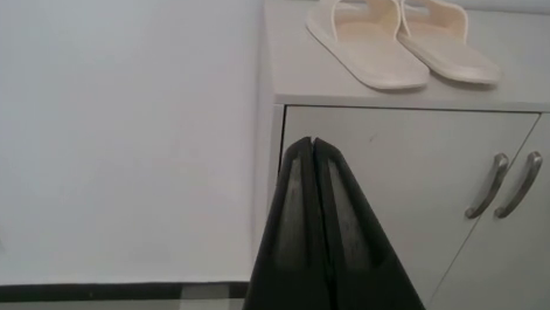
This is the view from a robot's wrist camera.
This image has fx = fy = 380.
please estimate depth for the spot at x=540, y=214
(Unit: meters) ~0.47 meters.
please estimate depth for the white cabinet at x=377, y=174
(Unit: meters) ~0.40 meters.
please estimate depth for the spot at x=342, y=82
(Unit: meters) ~0.36 meters.
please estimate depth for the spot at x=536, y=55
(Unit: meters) ~0.47 meters.
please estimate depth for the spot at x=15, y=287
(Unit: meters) ~0.90 meters.
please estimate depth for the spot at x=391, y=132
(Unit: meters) ~0.37 meters.
